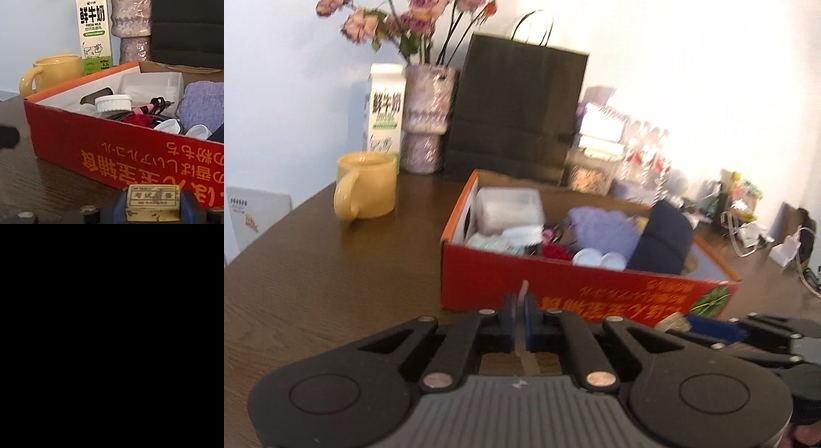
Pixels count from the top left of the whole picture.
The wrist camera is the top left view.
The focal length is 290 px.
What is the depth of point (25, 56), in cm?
107.1
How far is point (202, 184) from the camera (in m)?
0.20
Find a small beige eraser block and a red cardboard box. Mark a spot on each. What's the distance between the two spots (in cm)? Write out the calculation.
Small beige eraser block: pixel (153, 203), depth ≈ 12.5 cm
Red cardboard box: pixel (190, 171), depth ≈ 20.4 cm
Difference across the image ≈ 2.7 cm
Depth difference = 20.4 - 12.5 = 7.9 cm
Straight-line distance = √(difference across the image² + depth difference²) = √(2.7² + 7.9²) = 8.3 cm
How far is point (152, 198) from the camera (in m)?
0.13
